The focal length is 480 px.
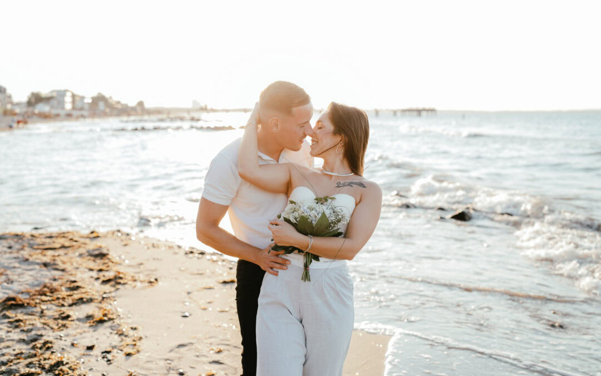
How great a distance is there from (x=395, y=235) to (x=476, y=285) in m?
3.29

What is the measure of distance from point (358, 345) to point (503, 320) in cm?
205

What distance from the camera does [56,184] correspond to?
16.2m

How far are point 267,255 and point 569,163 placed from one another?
2719cm

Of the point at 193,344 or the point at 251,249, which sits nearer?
the point at 251,249

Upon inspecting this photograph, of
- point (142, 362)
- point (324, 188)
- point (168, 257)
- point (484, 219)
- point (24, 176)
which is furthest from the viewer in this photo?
point (24, 176)

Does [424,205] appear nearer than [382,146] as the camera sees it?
Yes

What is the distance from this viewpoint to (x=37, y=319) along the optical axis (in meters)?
5.36

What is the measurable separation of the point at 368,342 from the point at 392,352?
311mm

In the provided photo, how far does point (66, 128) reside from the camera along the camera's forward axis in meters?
66.2

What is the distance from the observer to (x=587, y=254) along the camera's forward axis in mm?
9039

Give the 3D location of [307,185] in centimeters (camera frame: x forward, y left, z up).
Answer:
(312, -4, 2)

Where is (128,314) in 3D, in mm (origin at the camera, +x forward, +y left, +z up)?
(5656, 2010, -1475)

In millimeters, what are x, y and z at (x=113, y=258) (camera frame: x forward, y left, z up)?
(7930, 3055, -1157)

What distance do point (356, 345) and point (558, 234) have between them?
764 centimetres

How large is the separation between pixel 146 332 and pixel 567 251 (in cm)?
775

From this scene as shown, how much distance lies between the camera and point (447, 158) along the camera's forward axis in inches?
1164

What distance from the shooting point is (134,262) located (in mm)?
7805

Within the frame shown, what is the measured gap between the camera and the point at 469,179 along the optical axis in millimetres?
20281

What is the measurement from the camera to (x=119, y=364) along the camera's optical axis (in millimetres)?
4488

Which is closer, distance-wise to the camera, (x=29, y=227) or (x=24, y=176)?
(x=29, y=227)

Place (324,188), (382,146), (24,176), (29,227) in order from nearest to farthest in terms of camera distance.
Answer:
(324,188) → (29,227) → (24,176) → (382,146)

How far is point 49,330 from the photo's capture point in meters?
5.11
